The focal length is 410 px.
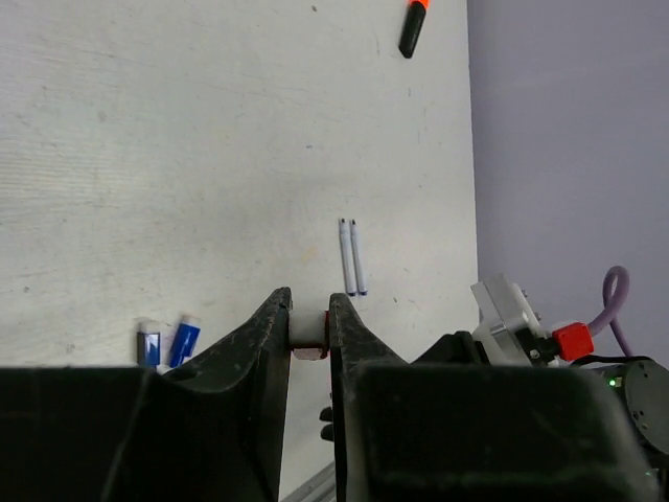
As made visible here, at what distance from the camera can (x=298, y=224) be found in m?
0.40

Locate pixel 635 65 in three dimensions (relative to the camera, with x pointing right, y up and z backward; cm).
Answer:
(44.6, 27.4, -58.7)

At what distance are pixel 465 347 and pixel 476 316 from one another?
481mm

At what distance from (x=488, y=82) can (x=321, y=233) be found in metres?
0.50

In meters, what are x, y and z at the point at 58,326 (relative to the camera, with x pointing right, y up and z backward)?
(-0.167, -0.045, -0.253)

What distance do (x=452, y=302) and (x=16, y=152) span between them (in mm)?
589

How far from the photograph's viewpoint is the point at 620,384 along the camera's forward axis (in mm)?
253

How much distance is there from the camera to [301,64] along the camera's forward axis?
1.318ft

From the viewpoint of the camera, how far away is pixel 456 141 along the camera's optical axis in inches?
26.05

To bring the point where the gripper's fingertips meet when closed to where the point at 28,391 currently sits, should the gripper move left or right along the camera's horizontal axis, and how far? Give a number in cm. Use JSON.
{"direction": "left", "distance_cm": 1.9}

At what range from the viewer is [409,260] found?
560mm

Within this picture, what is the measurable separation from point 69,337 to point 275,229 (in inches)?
7.32

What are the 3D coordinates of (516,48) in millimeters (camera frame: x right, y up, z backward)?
(320, 347, -683)

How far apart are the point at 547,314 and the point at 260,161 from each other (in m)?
0.60

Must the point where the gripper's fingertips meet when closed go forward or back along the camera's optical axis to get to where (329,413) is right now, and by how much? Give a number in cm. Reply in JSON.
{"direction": "back", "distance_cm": 10.3}

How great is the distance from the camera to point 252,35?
1.172 feet

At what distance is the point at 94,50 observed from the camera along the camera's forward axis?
26.4 cm

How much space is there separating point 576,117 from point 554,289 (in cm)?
28.3

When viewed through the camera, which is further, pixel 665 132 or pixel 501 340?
pixel 665 132

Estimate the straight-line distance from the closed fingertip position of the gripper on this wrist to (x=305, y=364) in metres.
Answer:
0.24

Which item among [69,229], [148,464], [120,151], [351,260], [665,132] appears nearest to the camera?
[148,464]

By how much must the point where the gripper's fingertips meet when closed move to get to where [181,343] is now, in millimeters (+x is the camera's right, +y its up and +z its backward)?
(-102, -49, -154)

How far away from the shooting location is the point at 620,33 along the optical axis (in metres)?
0.59

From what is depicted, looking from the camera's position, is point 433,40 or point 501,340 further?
point 433,40

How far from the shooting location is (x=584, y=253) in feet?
2.18

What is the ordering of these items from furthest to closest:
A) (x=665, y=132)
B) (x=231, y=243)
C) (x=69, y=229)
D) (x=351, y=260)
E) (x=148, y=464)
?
1. (x=665, y=132)
2. (x=351, y=260)
3. (x=231, y=243)
4. (x=69, y=229)
5. (x=148, y=464)

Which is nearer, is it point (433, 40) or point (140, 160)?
point (140, 160)
